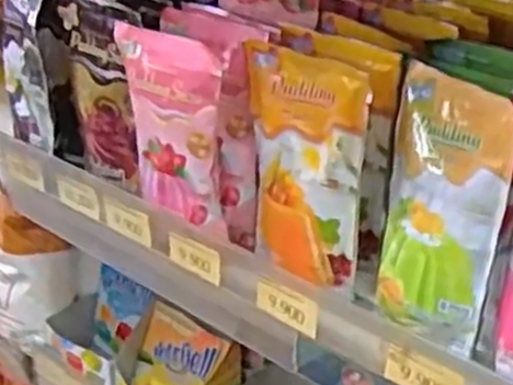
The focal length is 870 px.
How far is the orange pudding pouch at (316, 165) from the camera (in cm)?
57.2
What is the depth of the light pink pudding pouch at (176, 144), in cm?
61.0
